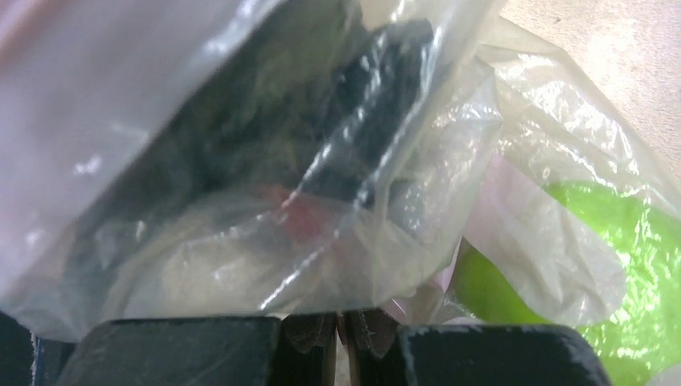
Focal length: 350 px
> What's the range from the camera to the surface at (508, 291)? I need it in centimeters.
approx. 12.7 cm
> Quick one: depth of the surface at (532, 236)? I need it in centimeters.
approx. 12.7 cm
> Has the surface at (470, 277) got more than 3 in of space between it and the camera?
yep
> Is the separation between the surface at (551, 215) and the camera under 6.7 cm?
nope
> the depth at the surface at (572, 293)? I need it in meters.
approx. 0.120 m
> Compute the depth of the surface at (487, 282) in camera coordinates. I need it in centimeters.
approx. 13.2 cm
